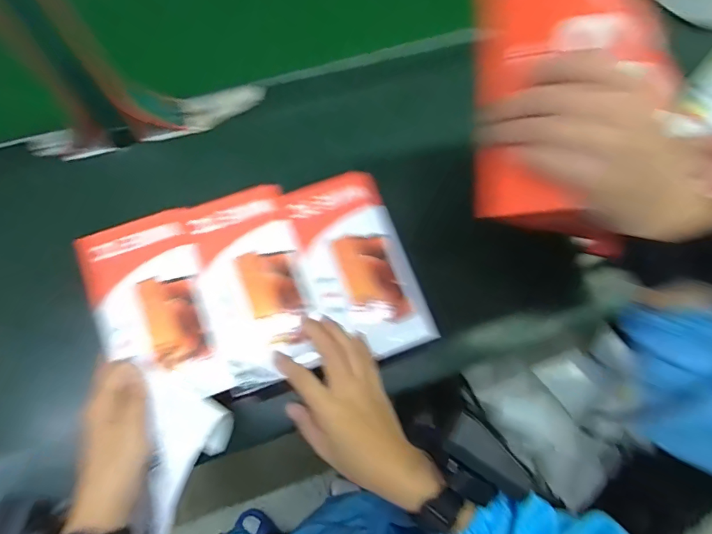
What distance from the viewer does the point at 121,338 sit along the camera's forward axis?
0.410m

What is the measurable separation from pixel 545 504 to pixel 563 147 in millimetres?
244

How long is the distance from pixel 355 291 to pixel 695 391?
270 mm

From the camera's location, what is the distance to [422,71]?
556 millimetres

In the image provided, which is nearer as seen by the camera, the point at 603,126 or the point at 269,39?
the point at 603,126

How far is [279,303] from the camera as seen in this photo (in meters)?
0.424

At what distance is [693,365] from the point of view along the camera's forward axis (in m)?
0.303

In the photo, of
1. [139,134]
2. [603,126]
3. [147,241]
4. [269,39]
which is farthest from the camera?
[269,39]

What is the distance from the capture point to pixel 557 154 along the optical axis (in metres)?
0.269

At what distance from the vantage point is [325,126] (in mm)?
569

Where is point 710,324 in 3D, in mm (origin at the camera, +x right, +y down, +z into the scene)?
(227, 37, 294)

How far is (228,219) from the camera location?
1.452ft

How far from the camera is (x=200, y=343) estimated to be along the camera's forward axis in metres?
0.415

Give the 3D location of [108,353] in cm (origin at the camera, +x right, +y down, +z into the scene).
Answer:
(-21.5, 7.5, 40.4)

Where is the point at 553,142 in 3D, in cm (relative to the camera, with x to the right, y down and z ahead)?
(11.6, -7.3, 27.0)

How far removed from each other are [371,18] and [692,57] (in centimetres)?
45.7

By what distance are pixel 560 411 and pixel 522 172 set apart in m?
0.501

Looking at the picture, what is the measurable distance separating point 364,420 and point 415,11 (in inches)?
24.83

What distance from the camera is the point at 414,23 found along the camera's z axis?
2.353 ft

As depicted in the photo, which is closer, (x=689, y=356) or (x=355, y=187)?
(x=689, y=356)

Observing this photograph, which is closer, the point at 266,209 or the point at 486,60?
the point at 486,60

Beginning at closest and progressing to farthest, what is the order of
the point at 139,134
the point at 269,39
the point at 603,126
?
the point at 603,126 → the point at 139,134 → the point at 269,39

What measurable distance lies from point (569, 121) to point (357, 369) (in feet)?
0.763
